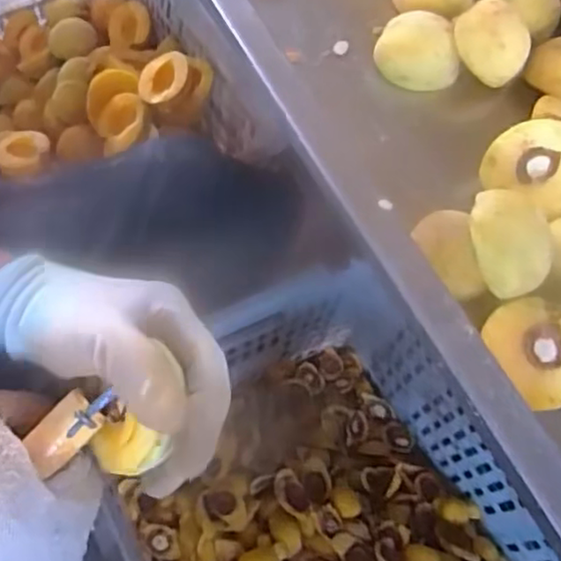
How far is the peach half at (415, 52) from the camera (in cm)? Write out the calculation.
Edges: (372, 58), (459, 59)
True size: about 6.8 cm
Size in pixels = sqrt((459 - 372)^2 + (59 - 58)^2) = 87 px
Focal length: about 640 px
Depth = focal length * true size / size in pixels = 640 * 6.8 / 87 = 50.0 cm
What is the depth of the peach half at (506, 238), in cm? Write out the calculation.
Edges: (506, 189), (506, 301)
True size: about 6.7 cm
Size in pixels = 301 - 189 = 112 px
Depth = focal length * true size / size in pixels = 640 * 6.7 / 112 = 38.3 cm
